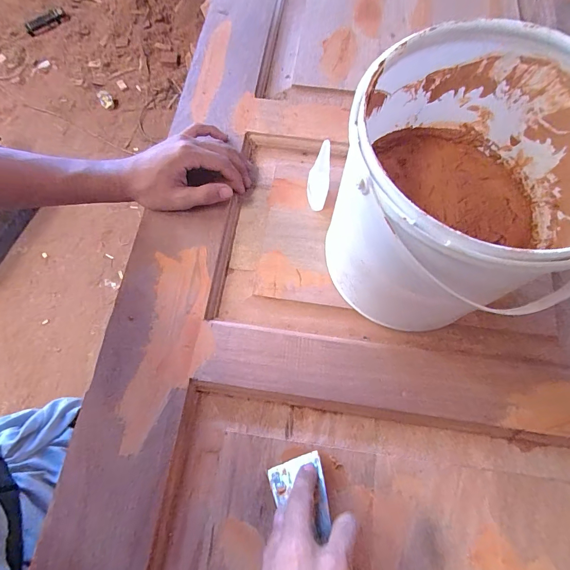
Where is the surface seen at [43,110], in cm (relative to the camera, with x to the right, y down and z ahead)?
(-134.4, -97.1, 190.4)

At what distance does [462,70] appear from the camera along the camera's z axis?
26.7 centimetres

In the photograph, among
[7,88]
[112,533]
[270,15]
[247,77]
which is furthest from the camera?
[7,88]

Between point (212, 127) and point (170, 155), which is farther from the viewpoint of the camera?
point (212, 127)

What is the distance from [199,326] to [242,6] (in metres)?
0.499

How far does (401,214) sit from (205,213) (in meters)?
0.261

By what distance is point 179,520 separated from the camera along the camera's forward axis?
304 mm

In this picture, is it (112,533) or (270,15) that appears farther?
(270,15)

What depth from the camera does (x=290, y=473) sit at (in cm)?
30.5

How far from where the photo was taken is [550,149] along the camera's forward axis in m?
0.278

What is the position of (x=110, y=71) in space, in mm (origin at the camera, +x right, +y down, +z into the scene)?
(-1000, -1221, 1954)

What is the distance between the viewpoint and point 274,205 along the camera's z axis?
40.5cm

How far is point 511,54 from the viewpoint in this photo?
24.8 centimetres

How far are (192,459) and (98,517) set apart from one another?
8.9 centimetres

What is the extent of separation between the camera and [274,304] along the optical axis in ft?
1.209

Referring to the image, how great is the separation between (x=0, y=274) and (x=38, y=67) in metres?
1.327

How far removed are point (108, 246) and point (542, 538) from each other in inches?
67.73

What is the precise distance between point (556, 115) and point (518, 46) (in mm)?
61

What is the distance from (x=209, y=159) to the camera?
367 mm

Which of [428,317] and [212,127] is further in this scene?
[212,127]

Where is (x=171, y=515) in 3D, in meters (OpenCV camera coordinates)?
(-0.101, 0.206, 0.305)

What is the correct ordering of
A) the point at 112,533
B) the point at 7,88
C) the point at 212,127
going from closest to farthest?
the point at 112,533, the point at 212,127, the point at 7,88

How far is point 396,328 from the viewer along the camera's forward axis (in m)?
0.354
